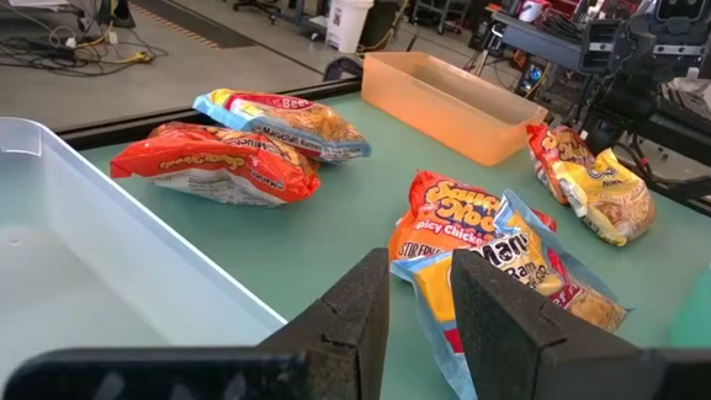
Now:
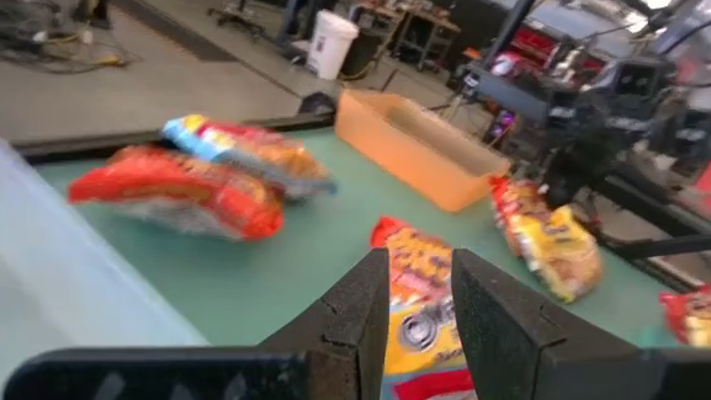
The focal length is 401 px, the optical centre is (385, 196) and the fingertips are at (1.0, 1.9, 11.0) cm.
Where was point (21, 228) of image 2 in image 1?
[72, 204]
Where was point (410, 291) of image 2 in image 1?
[455, 240]
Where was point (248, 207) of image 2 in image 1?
[283, 171]
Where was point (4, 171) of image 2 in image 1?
[48, 154]
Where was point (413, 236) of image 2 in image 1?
[453, 188]
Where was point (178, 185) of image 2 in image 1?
[213, 154]
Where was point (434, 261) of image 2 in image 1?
[478, 210]
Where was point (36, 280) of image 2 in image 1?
[93, 254]
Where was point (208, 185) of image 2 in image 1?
[242, 152]
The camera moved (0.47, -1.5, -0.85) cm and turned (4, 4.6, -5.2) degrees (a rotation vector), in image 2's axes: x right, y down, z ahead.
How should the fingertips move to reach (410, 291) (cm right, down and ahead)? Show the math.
In image 1: (455, 240)
Lens distortion: small
Corrected for the turn = (455, 240) rotated by (-4, -4.6, 5.2) degrees = (417, 273)
Shift in y = 273 − 291 = -18 px
Pixels from centre = 273 − 196 = 77 px
Depth = (focal length × move down − pixels from centre × move ahead) ÷ shift = (401 × (-1.5) − 77 × (-0.85)) ÷ (-18) = (-601.5 − (-65.45)) ÷ (-18) = -536.05 ÷ (-18) = 29.8 cm
Right of the camera = (x − centre x) × depth ÷ focal length = (410 − 385) × 29.8 ÷ 401 = 1.9 cm
Down from the camera = (y − centre y) × depth ÷ focal length = (291 − 196) × 29.8 ÷ 401 = 7.1 cm
From the fingertips = (right, down, depth) − fingertips = (1.9, 7.1, 29.8) − (1.0, 1.9, 11.0) = (0.9, 5.2, 18.8) cm
Would the fingertips close on that exact spot? no
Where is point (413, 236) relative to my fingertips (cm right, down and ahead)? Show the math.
In image 1: (453, 188)
Lens distortion: small, but the parallax is too slight for a reliable depth
Estimated depth ≈ 35.6 cm
Right of the camera = (x − centre x) × depth ÷ focal length = (413 − 385) × 35.6 ÷ 401 = 2.5 cm
Down from the camera = (y − centre y) × depth ÷ focal length = (236 − 196) × 35.6 ÷ 401 = 3.6 cm
From the fingertips = (right, down, depth) − fingertips = (2.5, 3.6, 35.6) − (1.0, 1.9, 11.0) = (1.5, 1.7, 24.6) cm
Would the fingertips close on that exact spot? no
